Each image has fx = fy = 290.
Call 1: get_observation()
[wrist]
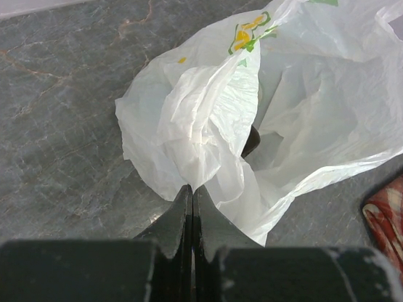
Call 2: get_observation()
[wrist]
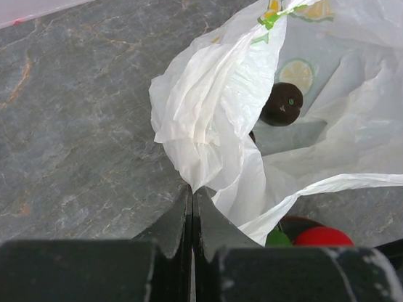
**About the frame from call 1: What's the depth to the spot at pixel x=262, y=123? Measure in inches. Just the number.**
16.9

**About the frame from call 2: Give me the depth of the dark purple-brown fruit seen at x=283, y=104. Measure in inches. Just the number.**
15.7

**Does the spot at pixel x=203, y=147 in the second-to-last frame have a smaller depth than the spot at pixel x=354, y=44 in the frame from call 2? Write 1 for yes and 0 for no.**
1

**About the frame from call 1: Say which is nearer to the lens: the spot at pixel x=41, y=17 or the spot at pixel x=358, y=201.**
spot at pixel x=41, y=17

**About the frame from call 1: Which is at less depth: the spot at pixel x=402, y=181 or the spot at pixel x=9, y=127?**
spot at pixel x=9, y=127

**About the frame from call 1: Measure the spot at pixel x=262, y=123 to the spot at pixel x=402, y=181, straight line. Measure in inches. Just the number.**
15.6

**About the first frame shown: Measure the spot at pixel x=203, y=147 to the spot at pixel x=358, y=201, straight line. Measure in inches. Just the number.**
21.4

